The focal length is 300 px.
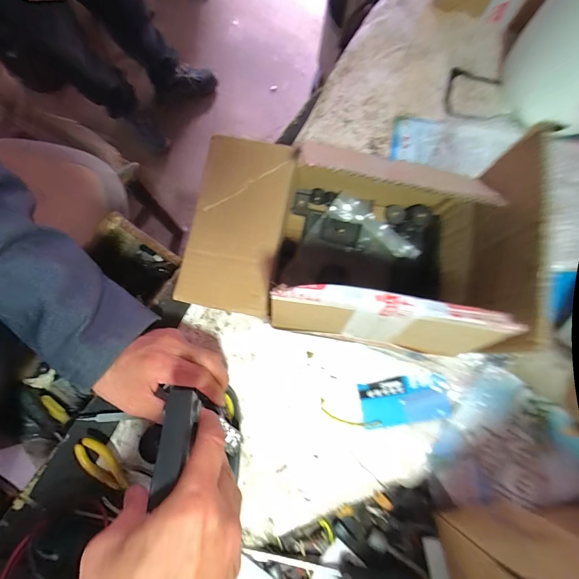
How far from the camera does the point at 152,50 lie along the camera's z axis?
3.572 ft

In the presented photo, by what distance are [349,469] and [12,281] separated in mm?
387

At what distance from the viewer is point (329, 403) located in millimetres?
355

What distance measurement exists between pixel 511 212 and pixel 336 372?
23.7cm

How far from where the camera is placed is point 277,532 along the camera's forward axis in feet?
1.064

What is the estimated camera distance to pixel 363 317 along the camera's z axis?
0.715 feet

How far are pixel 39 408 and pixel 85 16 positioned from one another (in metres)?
1.065

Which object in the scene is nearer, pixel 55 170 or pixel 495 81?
pixel 495 81

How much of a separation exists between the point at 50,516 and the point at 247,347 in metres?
0.267

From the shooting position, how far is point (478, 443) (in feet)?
1.126

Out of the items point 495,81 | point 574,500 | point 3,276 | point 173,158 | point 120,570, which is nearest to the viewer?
point 120,570

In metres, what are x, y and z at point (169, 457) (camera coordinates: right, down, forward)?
(-0.083, 0.117, 0.206)

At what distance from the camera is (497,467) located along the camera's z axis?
34.3 centimetres

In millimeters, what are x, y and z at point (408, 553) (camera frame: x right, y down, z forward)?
(132, 293, 330)

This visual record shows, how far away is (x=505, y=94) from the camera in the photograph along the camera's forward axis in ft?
1.443

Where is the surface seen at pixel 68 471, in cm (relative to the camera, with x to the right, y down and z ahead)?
(-24.4, 20.1, 32.9)

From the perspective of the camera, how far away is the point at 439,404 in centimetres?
35.4

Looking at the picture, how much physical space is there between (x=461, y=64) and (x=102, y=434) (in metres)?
0.700

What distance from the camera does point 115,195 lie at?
0.742 metres

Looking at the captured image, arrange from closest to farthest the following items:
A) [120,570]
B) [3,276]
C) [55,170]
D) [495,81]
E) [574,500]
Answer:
[120,570] → [3,276] → [574,500] → [495,81] → [55,170]

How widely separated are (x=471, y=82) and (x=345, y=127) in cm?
21.8

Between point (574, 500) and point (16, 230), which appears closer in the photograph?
point (16, 230)

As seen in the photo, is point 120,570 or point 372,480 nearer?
point 120,570
